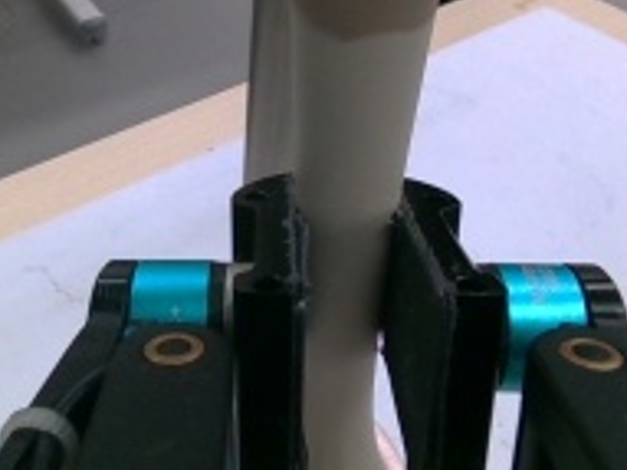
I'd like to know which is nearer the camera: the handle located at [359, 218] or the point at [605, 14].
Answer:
The handle located at [359, 218] is closer.
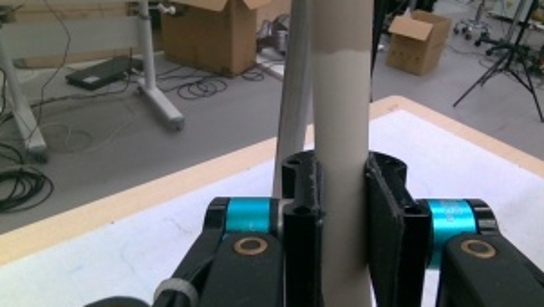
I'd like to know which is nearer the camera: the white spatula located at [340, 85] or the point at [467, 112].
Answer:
The white spatula located at [340, 85] is closer.
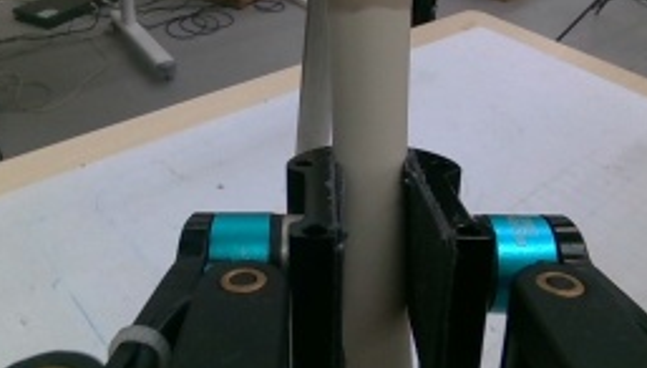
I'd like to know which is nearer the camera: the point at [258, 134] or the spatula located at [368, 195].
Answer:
The spatula located at [368, 195] is closer.
